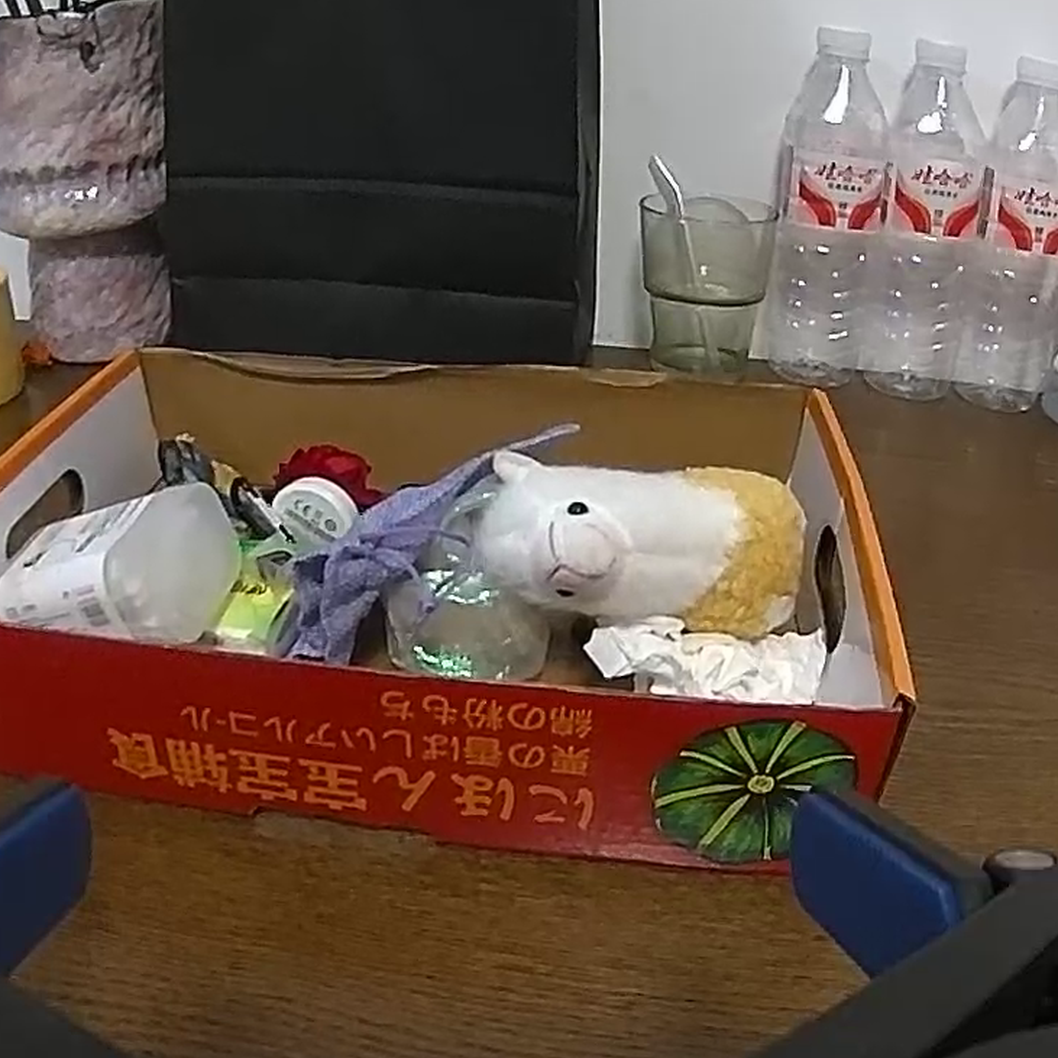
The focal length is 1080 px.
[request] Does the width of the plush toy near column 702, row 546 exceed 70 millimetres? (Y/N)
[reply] N
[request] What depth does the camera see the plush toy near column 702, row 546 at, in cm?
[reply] 35.4 centimetres
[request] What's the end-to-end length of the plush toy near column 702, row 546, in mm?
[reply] 114 millimetres
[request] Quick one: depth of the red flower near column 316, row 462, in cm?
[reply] 46.4 centimetres
